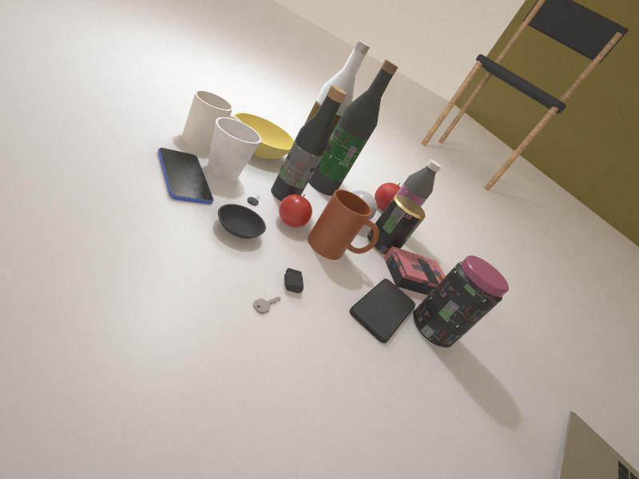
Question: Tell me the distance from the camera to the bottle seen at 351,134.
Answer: ~77.0 centimetres

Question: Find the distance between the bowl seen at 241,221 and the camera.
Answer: ~60.4 centimetres

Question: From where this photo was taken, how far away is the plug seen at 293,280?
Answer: ~53.3 centimetres

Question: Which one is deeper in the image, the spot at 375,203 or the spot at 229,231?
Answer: The spot at 375,203

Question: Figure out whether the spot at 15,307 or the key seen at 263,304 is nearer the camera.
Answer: The spot at 15,307

